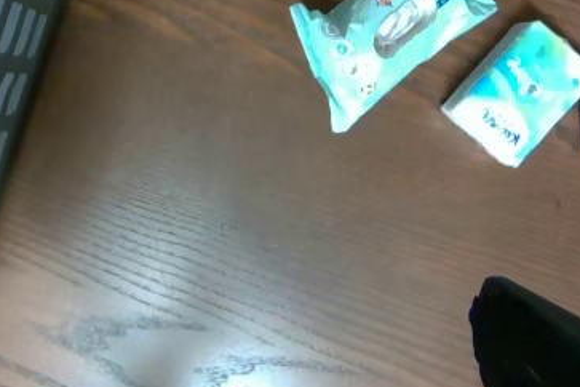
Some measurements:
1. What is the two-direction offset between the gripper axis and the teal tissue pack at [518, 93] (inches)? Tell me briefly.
It's 6.9 in right and 1.7 in down.
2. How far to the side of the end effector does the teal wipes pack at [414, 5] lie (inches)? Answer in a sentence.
The side offset from the fingertips to the teal wipes pack at [414, 5] works out to 4.4 in right.
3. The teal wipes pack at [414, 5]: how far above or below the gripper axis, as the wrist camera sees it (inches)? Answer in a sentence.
In tool coordinates, the vertical delta from the gripper's pointing axis to the teal wipes pack at [414, 5] is 0.1 in up.
